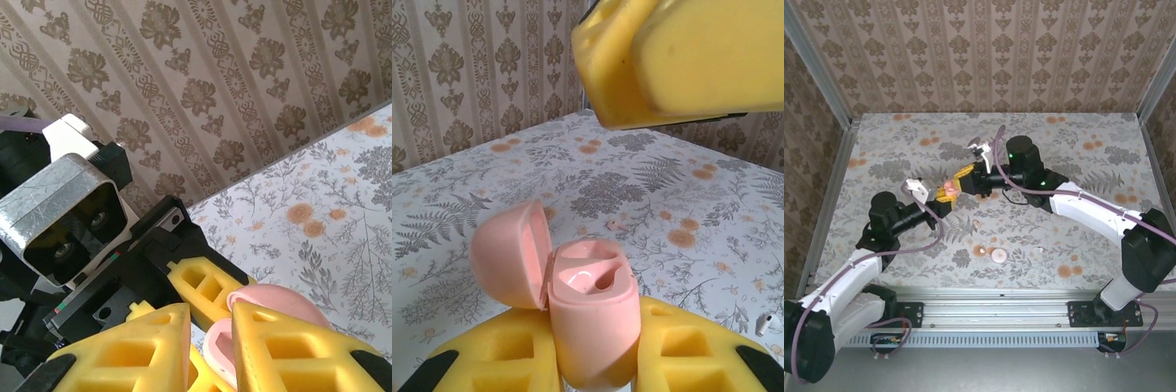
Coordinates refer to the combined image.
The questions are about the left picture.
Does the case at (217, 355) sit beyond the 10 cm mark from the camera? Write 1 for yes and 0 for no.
1
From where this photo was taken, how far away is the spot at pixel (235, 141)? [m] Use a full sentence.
The distance between the lens and the spot at pixel (235, 141) is 0.649 m.
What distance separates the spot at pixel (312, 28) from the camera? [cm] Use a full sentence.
From where the picture was taken, the spot at pixel (312, 28) is about 55.3 cm away.
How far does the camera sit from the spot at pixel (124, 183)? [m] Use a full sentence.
In camera coordinates, the spot at pixel (124, 183) has a depth of 0.152 m.
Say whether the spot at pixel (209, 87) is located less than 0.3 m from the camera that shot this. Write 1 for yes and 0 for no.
0
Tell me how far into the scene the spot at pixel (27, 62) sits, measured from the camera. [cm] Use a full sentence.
The distance from the camera to the spot at pixel (27, 62) is 51.6 cm.
